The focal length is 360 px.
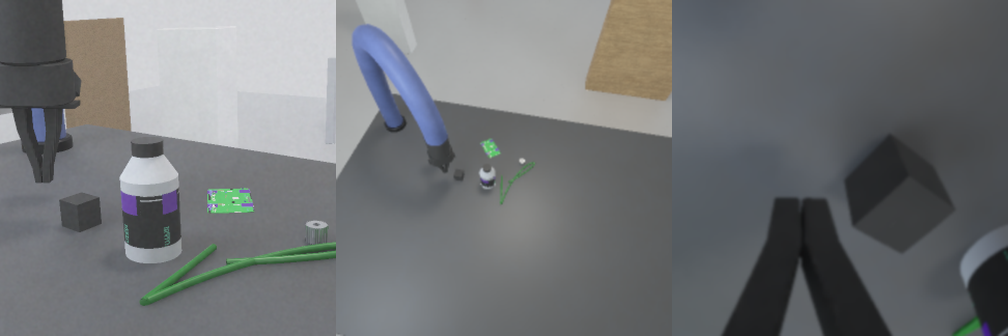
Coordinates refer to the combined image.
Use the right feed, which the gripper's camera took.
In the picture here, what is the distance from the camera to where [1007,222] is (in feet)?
0.68

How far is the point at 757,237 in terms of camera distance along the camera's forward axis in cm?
18.8

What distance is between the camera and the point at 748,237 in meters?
0.19

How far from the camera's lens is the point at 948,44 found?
138mm
